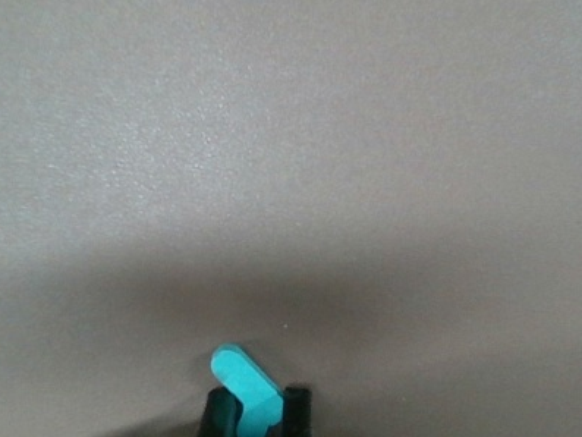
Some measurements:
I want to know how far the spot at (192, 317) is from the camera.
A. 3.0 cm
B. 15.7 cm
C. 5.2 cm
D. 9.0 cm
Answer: B.
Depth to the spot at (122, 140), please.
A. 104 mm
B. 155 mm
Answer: B.
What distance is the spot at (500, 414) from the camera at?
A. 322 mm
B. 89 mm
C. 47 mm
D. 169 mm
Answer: D.
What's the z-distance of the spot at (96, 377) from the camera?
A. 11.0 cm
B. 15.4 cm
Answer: B.
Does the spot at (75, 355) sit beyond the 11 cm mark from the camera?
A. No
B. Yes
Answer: B.
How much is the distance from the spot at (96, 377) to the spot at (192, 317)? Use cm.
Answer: 3.0 cm
